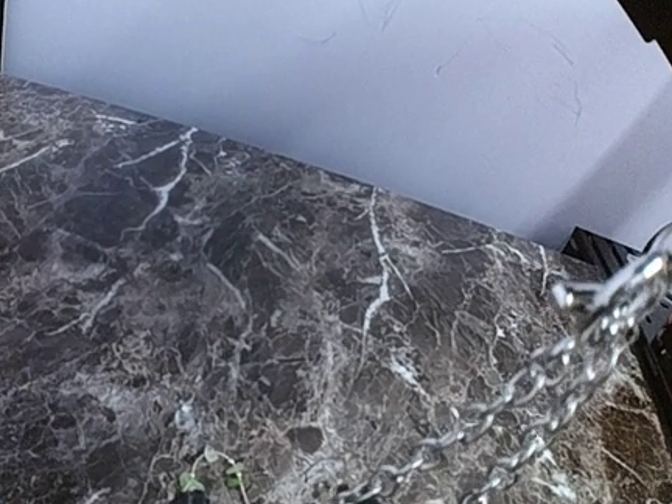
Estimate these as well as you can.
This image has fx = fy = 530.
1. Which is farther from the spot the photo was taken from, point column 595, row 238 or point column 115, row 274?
point column 595, row 238
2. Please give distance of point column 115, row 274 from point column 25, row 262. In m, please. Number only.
0.054
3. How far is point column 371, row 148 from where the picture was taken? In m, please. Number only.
0.537
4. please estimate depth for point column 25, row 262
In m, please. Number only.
0.264
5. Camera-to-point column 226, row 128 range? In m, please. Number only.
0.549
